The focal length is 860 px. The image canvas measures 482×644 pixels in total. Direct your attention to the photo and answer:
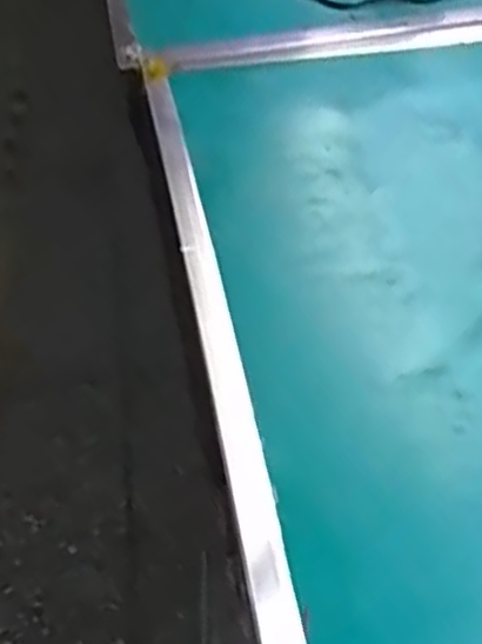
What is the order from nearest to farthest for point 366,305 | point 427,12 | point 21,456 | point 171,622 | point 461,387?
1. point 461,387
2. point 366,305
3. point 427,12
4. point 171,622
5. point 21,456

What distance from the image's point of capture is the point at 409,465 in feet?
1.375

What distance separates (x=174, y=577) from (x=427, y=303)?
0.794 meters

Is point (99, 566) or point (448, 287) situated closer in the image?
point (448, 287)

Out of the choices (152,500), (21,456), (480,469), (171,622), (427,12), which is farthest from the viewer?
(21,456)

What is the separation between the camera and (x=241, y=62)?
31.49 inches

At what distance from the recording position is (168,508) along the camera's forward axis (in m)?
1.271

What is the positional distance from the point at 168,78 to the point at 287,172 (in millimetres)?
192

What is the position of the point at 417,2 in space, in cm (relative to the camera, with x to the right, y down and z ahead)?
(17.8, -31.5, 88.7)

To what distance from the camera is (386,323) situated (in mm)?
506

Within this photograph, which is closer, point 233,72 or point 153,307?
point 233,72

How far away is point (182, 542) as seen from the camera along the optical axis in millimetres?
1235

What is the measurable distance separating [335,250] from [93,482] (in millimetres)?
934

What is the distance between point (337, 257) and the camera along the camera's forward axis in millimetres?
553

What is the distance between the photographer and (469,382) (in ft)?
1.550

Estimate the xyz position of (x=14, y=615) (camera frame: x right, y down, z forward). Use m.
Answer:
(-0.310, 0.401, 1.179)

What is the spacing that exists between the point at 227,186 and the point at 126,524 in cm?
77.1

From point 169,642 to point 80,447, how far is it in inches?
16.48

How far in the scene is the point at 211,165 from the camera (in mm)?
656

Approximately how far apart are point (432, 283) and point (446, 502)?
6.98 inches

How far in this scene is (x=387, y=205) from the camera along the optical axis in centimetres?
61.2

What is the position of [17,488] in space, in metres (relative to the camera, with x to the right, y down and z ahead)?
(-0.355, 0.265, 1.391)

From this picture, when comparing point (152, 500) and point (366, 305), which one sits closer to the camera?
point (366, 305)
